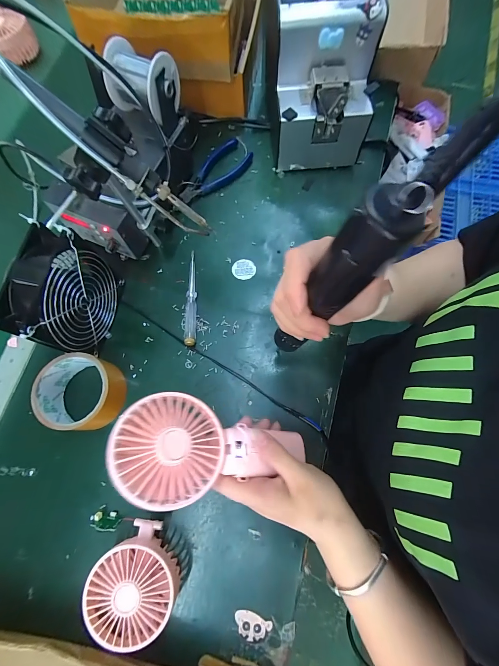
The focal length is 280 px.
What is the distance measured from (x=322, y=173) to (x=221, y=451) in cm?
44.5

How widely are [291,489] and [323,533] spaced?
0.047 metres

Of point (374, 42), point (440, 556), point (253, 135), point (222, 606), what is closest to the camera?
point (440, 556)

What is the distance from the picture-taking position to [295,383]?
1.176ft

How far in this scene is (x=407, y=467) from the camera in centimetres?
21.2

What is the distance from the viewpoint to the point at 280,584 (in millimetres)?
278

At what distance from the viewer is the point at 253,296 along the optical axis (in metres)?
0.395

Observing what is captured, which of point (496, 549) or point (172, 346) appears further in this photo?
point (172, 346)

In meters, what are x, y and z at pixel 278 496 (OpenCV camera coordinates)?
(0.025, 0.144, 0.228)

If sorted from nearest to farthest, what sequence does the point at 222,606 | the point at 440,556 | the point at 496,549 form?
the point at 496,549, the point at 440,556, the point at 222,606

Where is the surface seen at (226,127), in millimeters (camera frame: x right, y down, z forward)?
(-38, -327, 484)

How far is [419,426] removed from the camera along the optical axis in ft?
0.735

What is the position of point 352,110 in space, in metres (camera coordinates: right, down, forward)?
(0.137, -0.288, 0.392)

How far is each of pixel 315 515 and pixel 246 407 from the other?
0.151 metres

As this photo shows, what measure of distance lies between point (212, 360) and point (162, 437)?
0.165 m

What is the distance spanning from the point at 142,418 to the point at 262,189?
0.388 m

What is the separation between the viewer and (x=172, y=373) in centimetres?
36.4

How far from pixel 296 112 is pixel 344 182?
0.412ft

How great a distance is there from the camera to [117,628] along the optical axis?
0.250 m

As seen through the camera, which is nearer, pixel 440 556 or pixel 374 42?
pixel 440 556

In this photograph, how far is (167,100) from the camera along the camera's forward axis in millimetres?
368

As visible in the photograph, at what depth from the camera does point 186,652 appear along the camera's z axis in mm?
264
